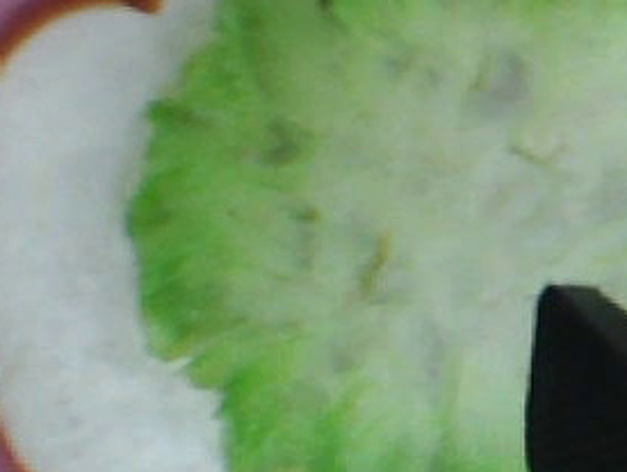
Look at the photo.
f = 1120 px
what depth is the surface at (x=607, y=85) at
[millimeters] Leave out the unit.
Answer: 182
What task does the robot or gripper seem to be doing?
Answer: It seems to be picking up or placing a leafy green food item.
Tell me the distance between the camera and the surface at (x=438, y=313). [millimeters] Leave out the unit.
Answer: 185
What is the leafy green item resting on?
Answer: The leafy green item is on a whitish surface with a reddish-brown rim.
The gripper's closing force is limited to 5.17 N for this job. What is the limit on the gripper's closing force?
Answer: 5.17 N
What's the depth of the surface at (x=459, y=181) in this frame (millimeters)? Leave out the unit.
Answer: 181
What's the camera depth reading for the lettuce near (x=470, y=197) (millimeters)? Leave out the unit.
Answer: 182
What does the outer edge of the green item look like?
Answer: Jagged and ruffled
